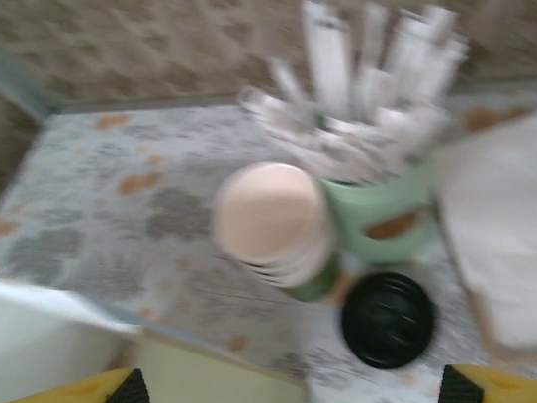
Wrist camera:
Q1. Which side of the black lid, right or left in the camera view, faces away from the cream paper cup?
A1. Right

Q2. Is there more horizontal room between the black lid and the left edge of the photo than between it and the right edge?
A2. Yes

